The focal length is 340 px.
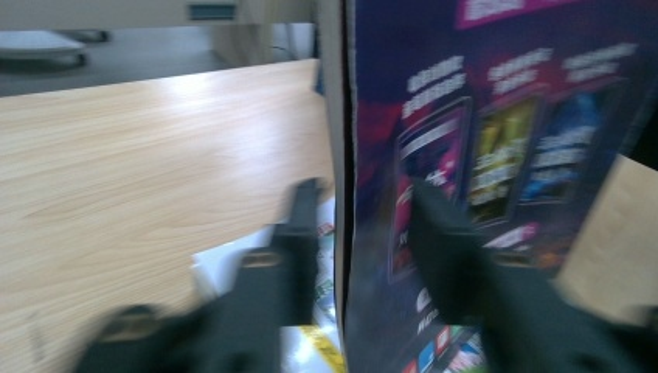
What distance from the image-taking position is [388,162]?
8.6 centimetres

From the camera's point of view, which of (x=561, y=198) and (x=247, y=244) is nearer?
(x=561, y=198)

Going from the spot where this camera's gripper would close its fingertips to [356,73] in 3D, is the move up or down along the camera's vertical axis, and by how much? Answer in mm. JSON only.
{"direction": "up", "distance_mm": 31}

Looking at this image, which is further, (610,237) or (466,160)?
(610,237)

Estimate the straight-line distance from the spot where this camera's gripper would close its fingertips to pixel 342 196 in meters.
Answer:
0.031

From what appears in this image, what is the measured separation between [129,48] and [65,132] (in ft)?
5.721

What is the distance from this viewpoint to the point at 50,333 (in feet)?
0.572

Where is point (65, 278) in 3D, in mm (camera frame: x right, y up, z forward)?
(-156, -54, 198)

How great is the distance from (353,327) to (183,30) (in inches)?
94.04

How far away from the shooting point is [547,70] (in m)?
0.112

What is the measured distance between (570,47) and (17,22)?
151.0cm

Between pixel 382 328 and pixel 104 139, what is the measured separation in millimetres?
304

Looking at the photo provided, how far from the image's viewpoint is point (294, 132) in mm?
370

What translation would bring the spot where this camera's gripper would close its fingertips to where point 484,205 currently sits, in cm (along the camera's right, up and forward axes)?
(5.6, -0.1, 2.7)

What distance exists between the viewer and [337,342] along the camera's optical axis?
0.584ft

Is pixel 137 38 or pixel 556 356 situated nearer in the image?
pixel 556 356

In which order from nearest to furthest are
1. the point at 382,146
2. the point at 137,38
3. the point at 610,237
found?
the point at 382,146 < the point at 610,237 < the point at 137,38

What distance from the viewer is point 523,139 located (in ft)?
0.423

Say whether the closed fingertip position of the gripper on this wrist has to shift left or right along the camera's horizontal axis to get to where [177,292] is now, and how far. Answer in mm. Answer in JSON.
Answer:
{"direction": "left", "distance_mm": 102}

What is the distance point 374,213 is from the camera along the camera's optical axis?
0.088m

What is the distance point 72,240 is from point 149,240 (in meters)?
0.046

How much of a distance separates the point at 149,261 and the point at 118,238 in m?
0.030

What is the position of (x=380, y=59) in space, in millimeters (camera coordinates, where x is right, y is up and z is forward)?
(11, 28, 73)

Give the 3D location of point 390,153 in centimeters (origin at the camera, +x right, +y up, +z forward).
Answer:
(1.5, 0.8, 8.5)

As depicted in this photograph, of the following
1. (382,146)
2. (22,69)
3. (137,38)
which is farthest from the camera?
(137,38)

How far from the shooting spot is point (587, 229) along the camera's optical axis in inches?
13.28

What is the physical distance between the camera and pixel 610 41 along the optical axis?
0.382ft
